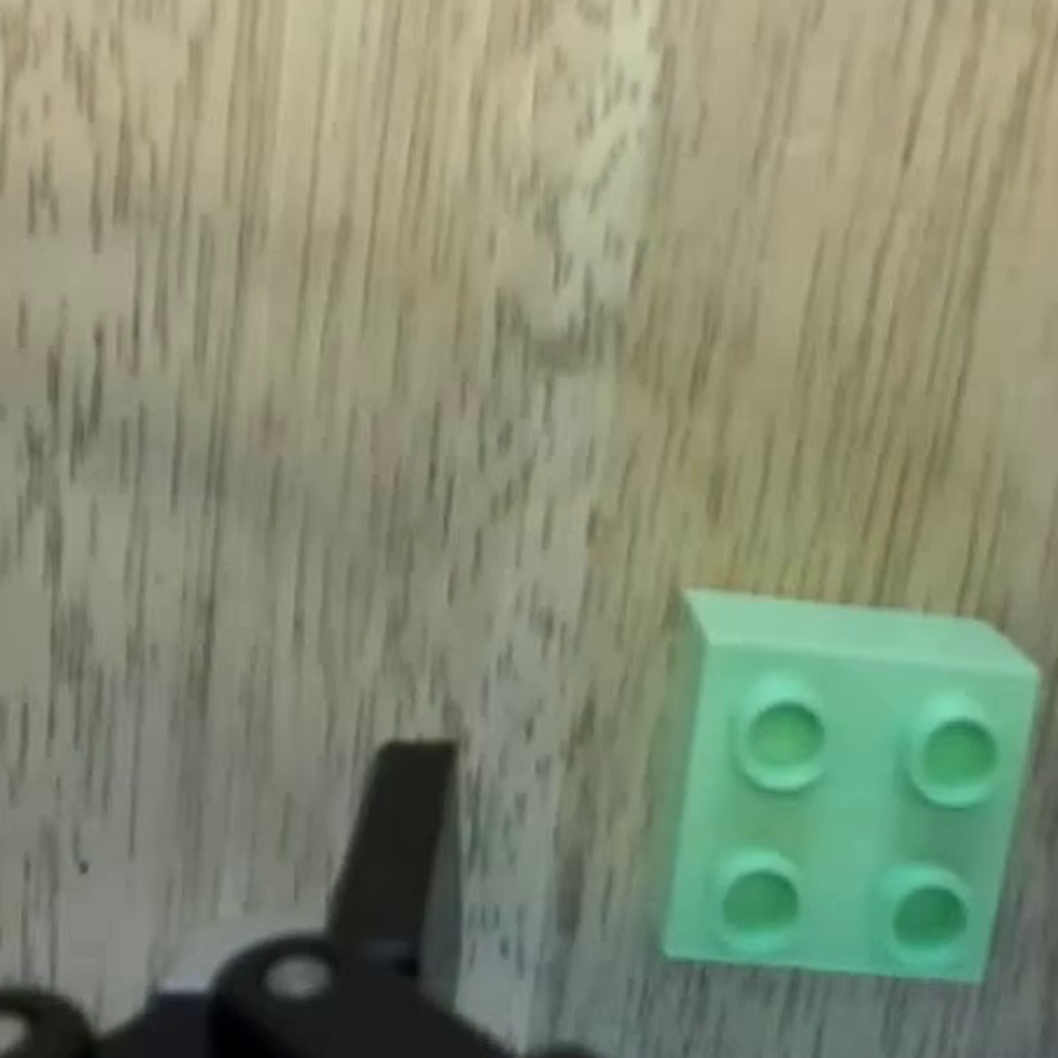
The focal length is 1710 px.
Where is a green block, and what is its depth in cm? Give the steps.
Position in the image: (858, 715)
Endpoints: (830, 970), (864, 609)
Size in pixels = √((864 - 830)² + (970 - 609)²) = 363 px
Physical size ≈ 3.4 cm
Distance = focal length × physical size / size in pixels = 1710 × 3.4 / 363 = 16.0 cm
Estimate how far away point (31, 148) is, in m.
0.158
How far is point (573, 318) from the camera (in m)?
0.165
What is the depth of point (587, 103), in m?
0.161
